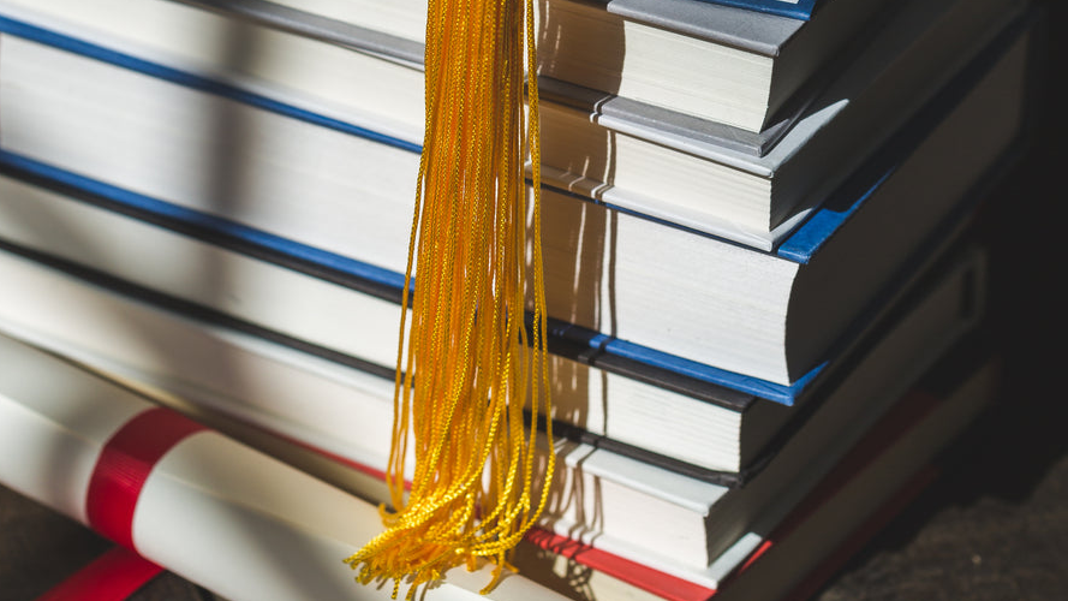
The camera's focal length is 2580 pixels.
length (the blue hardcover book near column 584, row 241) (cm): 21
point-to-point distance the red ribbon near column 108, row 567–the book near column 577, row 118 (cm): 14
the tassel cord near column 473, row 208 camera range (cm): 52
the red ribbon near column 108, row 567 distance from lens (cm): 56
